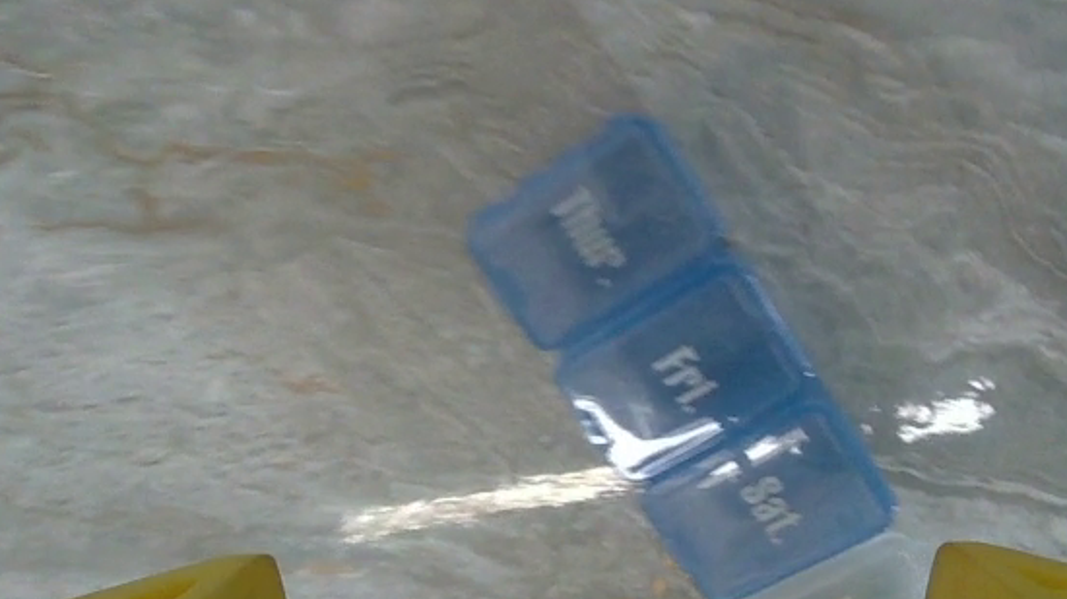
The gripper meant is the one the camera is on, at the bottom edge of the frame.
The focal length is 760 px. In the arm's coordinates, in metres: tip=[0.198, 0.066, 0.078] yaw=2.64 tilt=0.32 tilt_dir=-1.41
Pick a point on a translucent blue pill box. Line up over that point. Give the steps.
Translucent blue pill box: at (683, 377)
Going straight down, the gripper lands at: (653, 451)
Gap right in the image ≈ 0.006 m
Gap up in the image ≈ 0.015 m
Image right, in the arm's axes = (cos(yaw), sin(yaw)) = (cos(2.64), sin(2.64)) = (-0.877, 0.481)
Image up, in the arm's axes = (-sin(yaw), cos(yaw)) = (-0.481, -0.877)
Move = gap right × image right + gap up × image up = 0.006 × (-0.877, 0.481) + 0.015 × (-0.481, -0.877) = (-0.012, -0.010) m
New position = tip + move = (0.198, 0.066) + (-0.012, -0.010) = (0.186, 0.056) m
Distance to move = √((-0.012)² + (-0.010)²) = 0.016 m
Lined up to begin with (within 0.02 m)? 0.016 < 0.02, so yes
